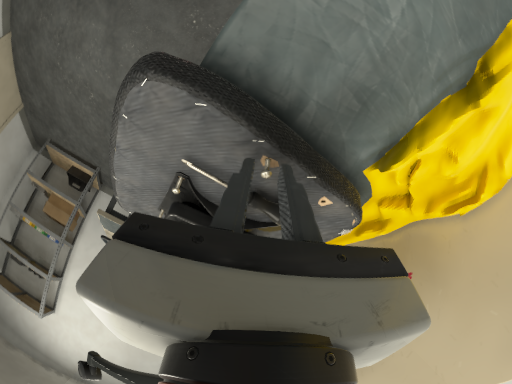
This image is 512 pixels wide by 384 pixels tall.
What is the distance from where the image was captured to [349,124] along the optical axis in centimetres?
22.8

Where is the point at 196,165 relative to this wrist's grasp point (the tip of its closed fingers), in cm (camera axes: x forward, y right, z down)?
(4.8, -9.1, -1.4)

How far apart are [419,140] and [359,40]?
14.1 cm

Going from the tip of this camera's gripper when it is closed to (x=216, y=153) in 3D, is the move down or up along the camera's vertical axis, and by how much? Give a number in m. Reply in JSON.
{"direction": "up", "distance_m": 0.025}

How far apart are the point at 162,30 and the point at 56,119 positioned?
63.50 inches

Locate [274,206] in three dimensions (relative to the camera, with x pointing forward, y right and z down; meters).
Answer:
(0.282, 0.027, 0.021)

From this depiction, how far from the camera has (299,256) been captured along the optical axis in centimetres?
7.2

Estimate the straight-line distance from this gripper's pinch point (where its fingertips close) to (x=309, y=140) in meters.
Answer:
0.100

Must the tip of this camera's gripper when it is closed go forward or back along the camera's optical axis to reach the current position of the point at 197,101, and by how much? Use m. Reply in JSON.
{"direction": "back", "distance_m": 0.035}

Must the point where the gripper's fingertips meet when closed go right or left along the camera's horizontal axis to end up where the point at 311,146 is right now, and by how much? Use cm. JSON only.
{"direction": "right", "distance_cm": 6.9}

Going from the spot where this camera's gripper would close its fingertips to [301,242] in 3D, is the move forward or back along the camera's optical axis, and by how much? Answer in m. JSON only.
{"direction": "back", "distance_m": 0.127}

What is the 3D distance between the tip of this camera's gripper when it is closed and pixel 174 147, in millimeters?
121

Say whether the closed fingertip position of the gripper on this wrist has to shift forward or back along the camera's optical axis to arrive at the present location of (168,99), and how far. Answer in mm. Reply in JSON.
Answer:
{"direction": "back", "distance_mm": 38}

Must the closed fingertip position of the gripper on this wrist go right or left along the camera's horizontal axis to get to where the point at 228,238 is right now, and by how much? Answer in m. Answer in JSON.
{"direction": "left", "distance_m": 0.022}

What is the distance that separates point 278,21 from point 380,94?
141mm

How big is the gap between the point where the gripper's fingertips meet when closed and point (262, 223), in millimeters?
172

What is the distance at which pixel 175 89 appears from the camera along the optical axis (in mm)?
162

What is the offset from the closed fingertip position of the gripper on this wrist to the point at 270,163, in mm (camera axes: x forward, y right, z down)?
(27, 6, -13)

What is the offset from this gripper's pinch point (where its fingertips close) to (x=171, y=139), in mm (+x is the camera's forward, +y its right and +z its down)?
(12, -113, -42)

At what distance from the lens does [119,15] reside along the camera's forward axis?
0.547 metres
